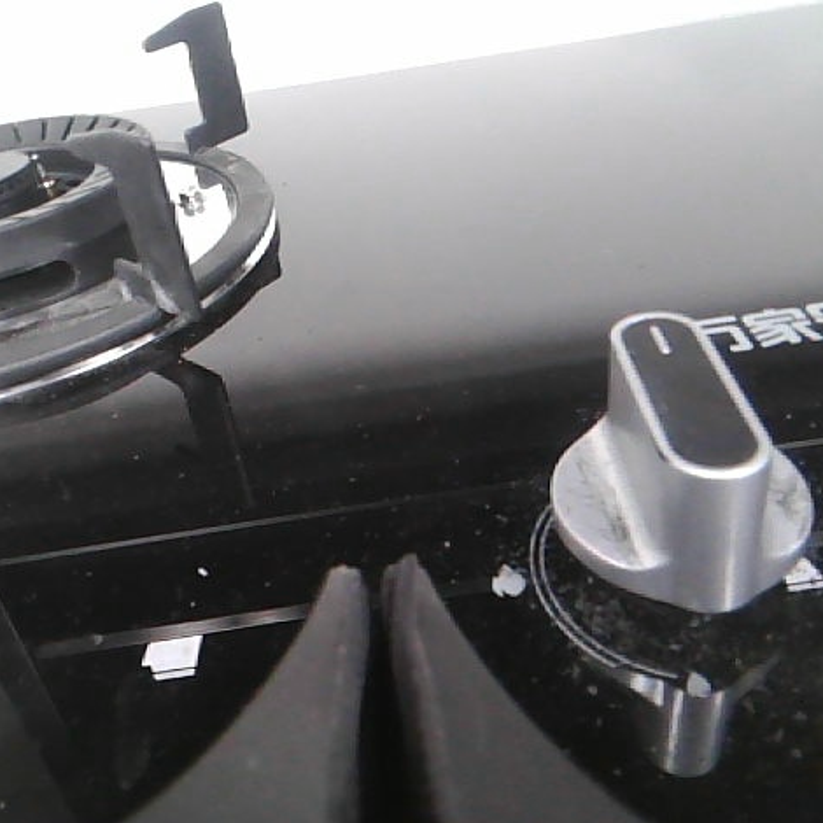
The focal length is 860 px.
4 inches wide hole, the silver control knob @ x=676, y=464 pass or not
Format: JSON
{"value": true}
depth of the silver control knob @ x=676, y=464
In inches, please. Round it. Format: JSON
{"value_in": 5}
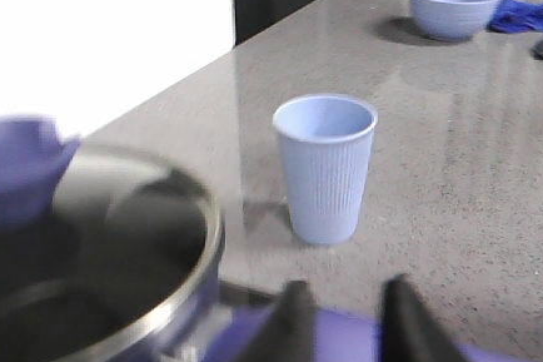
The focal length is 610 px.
depth of the light-blue bowl @ x=452, y=6
In inches, please. Round it. Format: JSON
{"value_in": 37}
